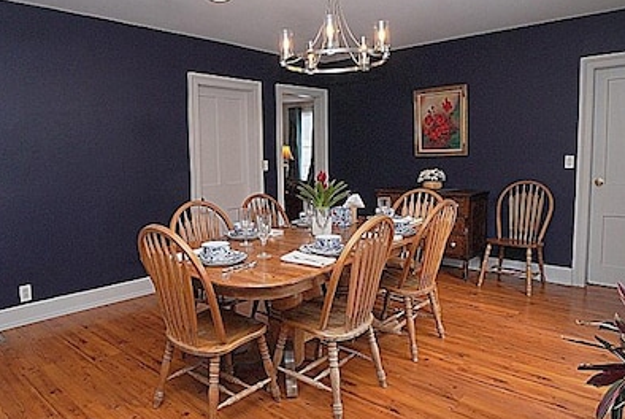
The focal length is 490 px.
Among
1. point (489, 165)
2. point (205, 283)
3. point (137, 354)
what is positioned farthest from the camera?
point (489, 165)

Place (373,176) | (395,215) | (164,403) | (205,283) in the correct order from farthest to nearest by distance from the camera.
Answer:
(373,176)
(395,215)
(164,403)
(205,283)

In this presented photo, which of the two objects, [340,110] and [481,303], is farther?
[340,110]

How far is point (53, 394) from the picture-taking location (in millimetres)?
2527

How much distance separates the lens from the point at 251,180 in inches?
207

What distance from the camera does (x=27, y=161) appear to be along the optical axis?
3490 mm

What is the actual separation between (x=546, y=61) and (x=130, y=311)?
4.26 m

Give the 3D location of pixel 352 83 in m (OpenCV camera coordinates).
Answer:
(0.48, -1.54, 5.92)

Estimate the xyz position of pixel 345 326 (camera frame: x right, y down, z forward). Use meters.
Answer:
(0.15, 0.57, 2.43)

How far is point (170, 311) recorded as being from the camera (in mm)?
2212

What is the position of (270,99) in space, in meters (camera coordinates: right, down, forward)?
(-0.48, -1.25, 5.43)

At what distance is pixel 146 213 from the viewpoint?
432 cm

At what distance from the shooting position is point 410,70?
5.41 meters

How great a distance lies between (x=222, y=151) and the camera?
4980 millimetres

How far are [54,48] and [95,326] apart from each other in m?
2.16

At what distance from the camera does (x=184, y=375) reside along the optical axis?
2.75 m

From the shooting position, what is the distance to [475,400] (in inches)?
101

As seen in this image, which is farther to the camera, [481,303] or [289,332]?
[481,303]

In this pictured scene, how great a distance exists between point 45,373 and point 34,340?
0.60 m

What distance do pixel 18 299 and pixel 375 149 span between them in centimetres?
400

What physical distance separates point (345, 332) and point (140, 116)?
9.38ft

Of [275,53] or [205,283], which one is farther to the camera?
[275,53]

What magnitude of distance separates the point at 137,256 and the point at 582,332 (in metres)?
3.50
